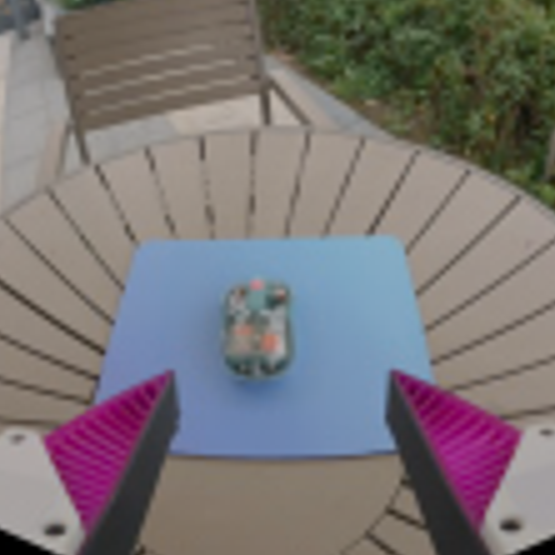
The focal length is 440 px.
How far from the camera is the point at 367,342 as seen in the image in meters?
0.350

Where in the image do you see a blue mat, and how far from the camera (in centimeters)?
(267, 357), 31.4 centimeters

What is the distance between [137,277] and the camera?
40.7cm

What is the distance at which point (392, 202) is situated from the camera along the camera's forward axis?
0.467 meters

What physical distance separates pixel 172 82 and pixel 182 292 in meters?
0.712

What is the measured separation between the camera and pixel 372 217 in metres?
0.451

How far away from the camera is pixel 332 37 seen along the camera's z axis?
2092 mm

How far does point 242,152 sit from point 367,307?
0.279m

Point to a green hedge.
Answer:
(527, 32)

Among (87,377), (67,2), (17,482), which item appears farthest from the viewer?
(67,2)

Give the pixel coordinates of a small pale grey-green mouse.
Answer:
(257, 322)

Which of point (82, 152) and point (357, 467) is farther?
point (82, 152)

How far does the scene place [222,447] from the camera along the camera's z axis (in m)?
0.299

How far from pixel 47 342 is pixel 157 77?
0.761m

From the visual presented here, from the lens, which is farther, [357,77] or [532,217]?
[357,77]

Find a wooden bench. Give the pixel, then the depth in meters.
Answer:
(167, 52), 0.882 meters

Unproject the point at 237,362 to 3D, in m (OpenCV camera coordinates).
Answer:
(-0.029, 0.063, 0.320)

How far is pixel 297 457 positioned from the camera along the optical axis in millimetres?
295

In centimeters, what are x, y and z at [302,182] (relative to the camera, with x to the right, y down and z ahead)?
(2.9, -10.9, 49.5)

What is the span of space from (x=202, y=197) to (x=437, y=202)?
26.6 cm

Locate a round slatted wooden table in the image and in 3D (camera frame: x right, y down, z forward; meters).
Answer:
[27,282], at (-0.259, 0.013, 0.402)

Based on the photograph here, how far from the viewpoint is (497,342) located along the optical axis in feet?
1.128
